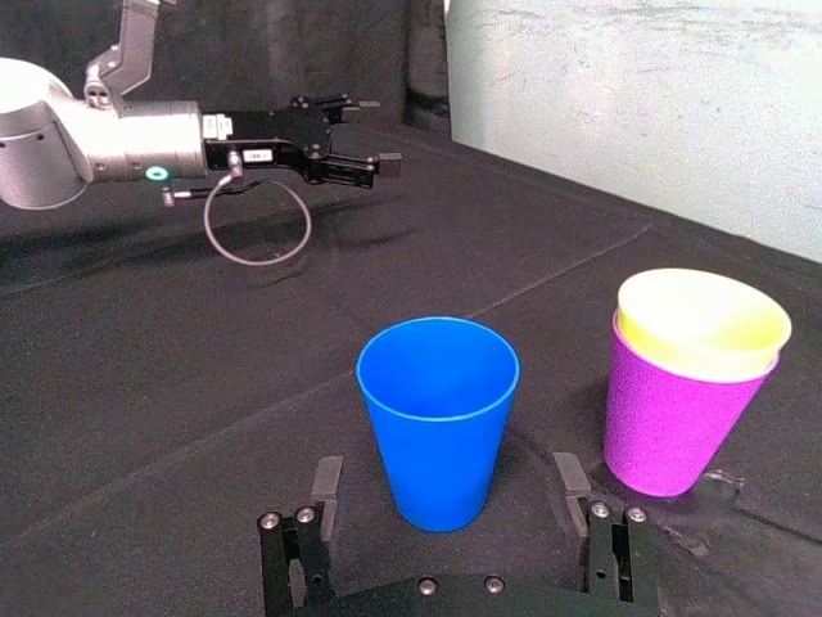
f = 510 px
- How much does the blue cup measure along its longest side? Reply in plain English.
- Roughly 9.2 cm at its longest.
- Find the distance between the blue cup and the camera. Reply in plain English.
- I'd say 24.1 cm.
